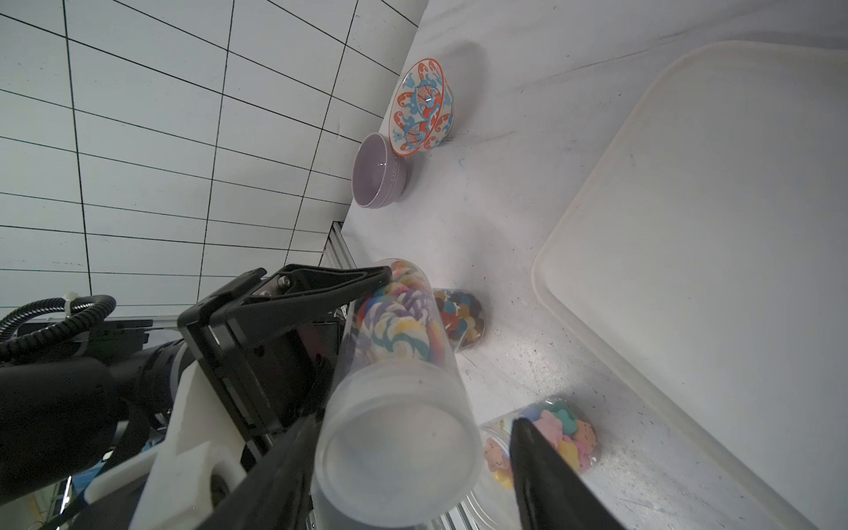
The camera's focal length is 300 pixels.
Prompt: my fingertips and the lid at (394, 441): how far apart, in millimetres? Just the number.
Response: 7

